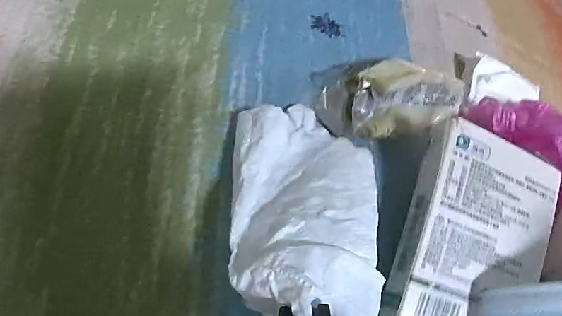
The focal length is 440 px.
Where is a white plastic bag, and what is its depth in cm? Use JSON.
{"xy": [305, 191], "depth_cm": 14.8}
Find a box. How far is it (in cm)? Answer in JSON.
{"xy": [481, 210], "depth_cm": 18.4}
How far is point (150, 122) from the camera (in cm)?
18.1
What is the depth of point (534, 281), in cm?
18.7
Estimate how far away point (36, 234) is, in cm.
14.6
